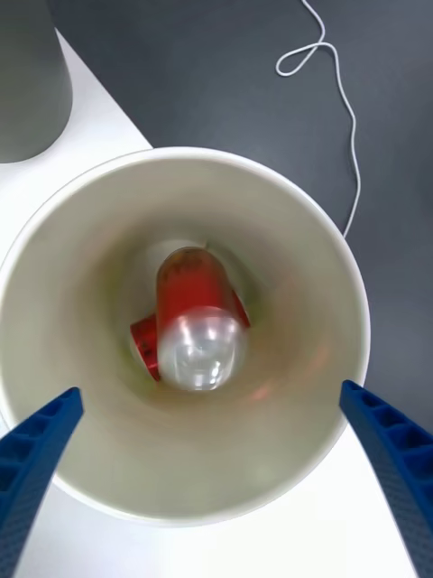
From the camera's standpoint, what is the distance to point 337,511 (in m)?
0.46

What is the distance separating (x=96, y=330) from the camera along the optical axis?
317 mm

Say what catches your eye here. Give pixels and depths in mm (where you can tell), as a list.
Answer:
- can (193, 307)
- bin (90, 236): 245 mm

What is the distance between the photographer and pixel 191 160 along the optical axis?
0.19m

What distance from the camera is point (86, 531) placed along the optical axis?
0.41 meters

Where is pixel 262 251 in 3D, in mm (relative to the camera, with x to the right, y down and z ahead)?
(41, -33, 288)

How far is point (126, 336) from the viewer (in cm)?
37.1

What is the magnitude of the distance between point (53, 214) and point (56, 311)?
8.9cm

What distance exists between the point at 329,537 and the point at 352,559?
45 millimetres

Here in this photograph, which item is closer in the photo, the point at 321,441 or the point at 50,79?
the point at 321,441

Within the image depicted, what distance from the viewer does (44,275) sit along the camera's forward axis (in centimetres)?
22.1

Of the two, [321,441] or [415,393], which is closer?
[321,441]

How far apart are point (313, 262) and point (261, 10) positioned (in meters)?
0.47

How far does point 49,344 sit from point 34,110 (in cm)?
22.5

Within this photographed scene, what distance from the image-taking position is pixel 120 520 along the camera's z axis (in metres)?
0.41

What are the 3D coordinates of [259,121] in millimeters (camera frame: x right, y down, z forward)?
(65, -237, 490)

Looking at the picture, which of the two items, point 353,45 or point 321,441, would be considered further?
point 353,45

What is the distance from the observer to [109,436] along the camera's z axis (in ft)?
0.80
